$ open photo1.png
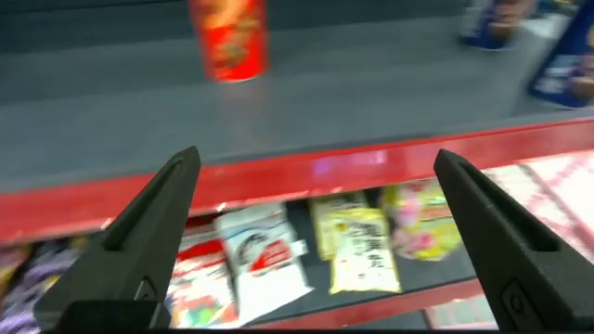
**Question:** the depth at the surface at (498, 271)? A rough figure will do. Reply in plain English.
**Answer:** Depth: 9 centimetres.

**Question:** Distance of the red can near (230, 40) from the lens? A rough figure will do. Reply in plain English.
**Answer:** 33 centimetres.

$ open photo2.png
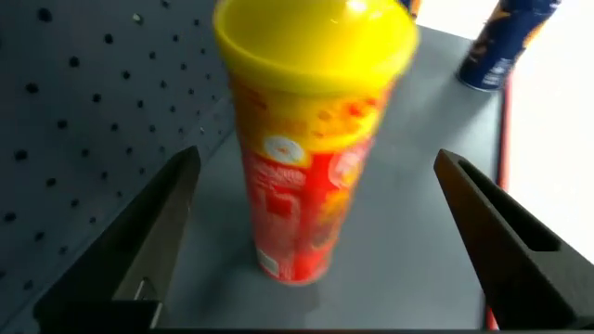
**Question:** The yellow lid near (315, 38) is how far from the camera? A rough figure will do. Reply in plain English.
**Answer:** The camera is 10 centimetres from the yellow lid near (315, 38).

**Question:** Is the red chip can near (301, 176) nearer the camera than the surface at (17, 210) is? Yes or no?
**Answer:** Yes

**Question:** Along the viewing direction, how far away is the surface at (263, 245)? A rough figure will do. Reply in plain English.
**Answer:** Maybe 21 centimetres.

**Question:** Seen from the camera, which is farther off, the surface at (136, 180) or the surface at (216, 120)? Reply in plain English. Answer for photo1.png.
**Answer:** I think the surface at (216, 120).

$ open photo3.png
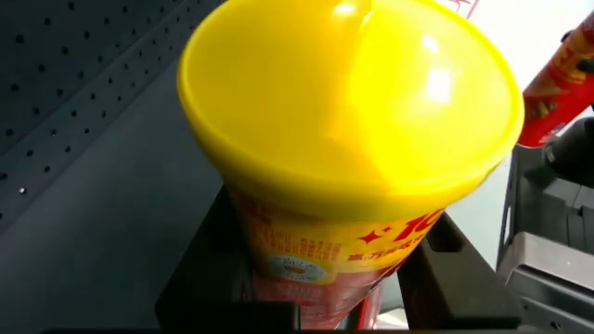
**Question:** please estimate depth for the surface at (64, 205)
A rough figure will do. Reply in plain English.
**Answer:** The depth is 28 centimetres.

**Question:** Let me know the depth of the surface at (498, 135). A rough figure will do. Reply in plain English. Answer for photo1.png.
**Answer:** Looks like 30 centimetres.

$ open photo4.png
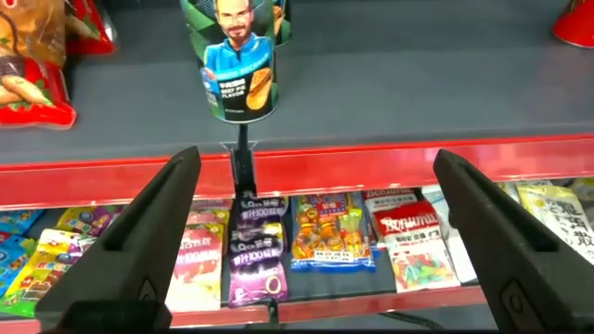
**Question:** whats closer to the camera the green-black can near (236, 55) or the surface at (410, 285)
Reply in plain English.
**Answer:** The green-black can near (236, 55) is closer.

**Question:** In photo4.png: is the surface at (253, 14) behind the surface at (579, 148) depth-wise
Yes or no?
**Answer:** No

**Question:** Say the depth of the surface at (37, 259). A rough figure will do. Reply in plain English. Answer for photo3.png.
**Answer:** The camera is 25 centimetres from the surface at (37, 259).

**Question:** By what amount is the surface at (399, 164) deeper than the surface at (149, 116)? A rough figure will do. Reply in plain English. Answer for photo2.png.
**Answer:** Looks like 10 centimetres.

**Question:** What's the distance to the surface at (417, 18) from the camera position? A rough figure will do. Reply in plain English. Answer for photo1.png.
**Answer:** The depth is 52 centimetres.

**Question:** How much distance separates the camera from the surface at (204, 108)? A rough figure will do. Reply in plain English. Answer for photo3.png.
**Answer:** It's 5 centimetres away.

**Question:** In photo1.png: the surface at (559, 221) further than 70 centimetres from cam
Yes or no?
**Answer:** No

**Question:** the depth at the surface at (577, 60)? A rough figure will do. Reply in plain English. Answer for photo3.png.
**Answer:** The depth is 33 centimetres.

